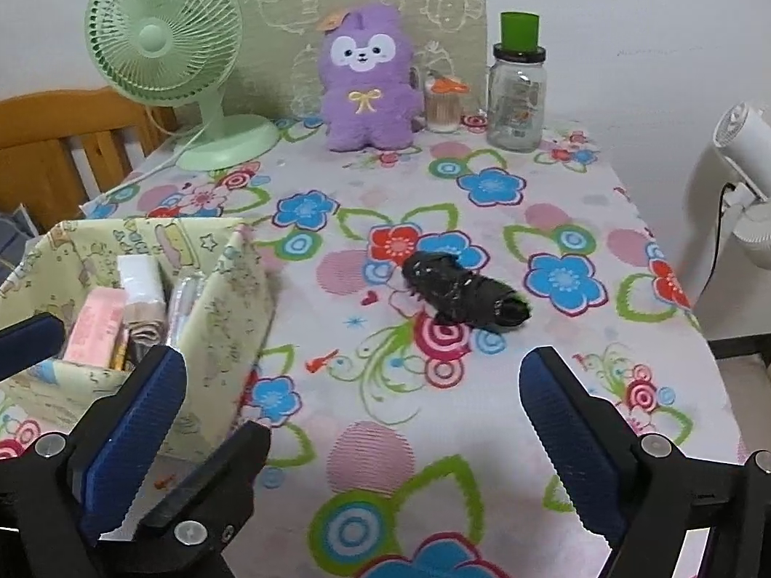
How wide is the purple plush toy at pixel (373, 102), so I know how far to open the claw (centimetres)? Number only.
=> 12.6
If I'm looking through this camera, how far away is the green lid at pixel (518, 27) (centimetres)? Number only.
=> 49.8
